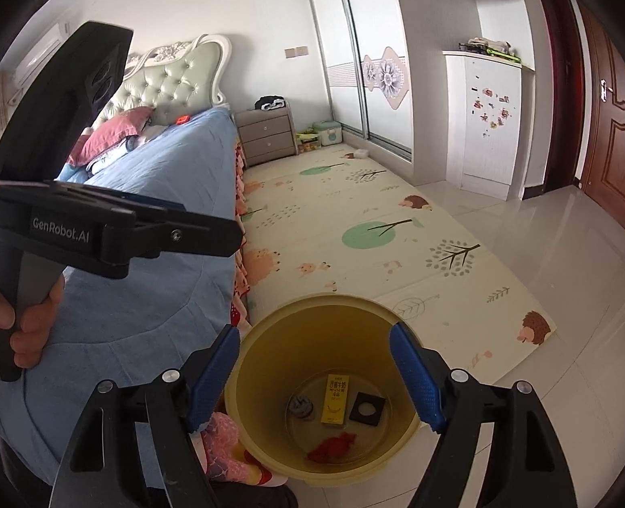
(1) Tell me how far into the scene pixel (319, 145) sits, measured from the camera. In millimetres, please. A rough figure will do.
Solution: 1912 mm.
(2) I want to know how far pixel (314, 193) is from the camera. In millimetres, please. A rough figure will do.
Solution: 1256 mm.
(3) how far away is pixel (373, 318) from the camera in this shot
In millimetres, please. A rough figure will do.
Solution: 368 mm.
